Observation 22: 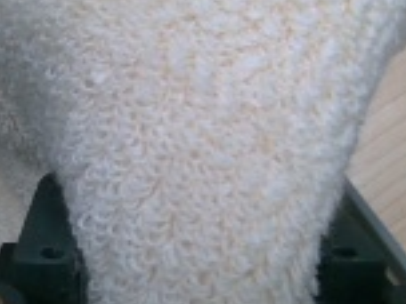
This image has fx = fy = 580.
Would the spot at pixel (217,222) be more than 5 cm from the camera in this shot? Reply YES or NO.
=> YES
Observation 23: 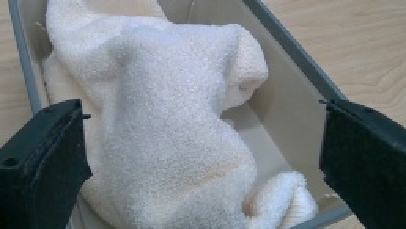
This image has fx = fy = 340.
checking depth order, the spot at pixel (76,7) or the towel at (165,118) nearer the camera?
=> The towel at (165,118)
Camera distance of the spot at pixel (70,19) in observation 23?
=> Approximately 26.8 cm
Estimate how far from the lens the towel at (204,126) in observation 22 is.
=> Approximately 7.2 cm
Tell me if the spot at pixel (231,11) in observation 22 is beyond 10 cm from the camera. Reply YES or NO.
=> NO
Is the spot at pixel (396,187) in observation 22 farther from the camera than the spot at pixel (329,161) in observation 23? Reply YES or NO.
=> YES
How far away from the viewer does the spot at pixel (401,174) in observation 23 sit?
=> Approximately 7.6 cm
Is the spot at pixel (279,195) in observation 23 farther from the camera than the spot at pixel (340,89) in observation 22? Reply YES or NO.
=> YES
